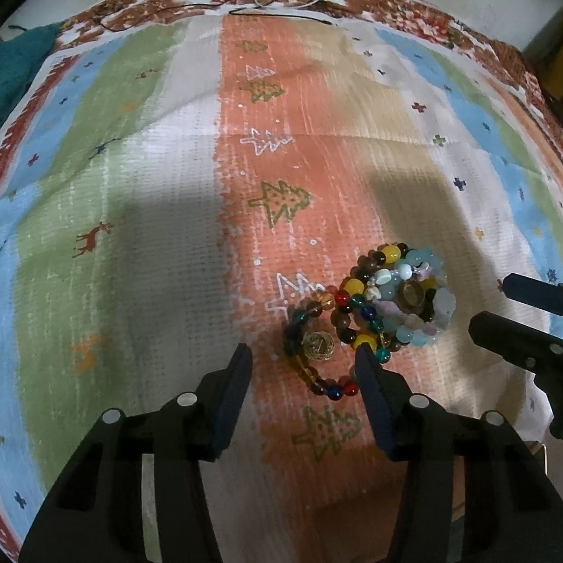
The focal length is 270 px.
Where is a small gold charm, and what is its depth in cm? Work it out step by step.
Pixel: (319, 345)
Opposite edges: (318, 331), (318, 360)
Size in pixels = 360 − 331 = 29 px
Actual size ≈ 1.7 cm
Depth = focal length × actual size / size in pixels = 270 × 1.7 / 29 = 15.8 cm
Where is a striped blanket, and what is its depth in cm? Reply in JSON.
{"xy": [134, 269], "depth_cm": 14.5}
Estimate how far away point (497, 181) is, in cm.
24.2
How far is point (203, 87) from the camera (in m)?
0.204
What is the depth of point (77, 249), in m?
0.139
